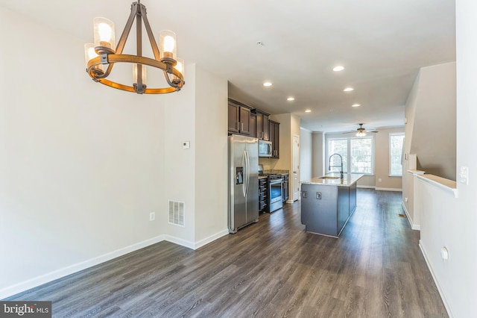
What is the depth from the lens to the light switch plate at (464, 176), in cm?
157.8
